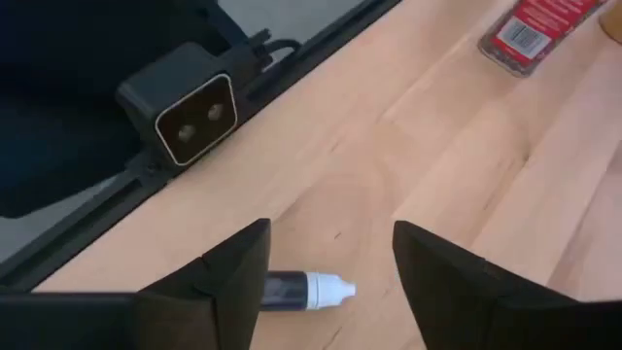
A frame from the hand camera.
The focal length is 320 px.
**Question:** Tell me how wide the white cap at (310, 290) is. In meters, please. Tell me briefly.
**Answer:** The width across the white cap at (310, 290) works out to 0.014m.

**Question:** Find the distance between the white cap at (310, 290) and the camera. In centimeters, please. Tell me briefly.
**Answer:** Looking through the camera, the white cap at (310, 290) is about 14.7cm away.

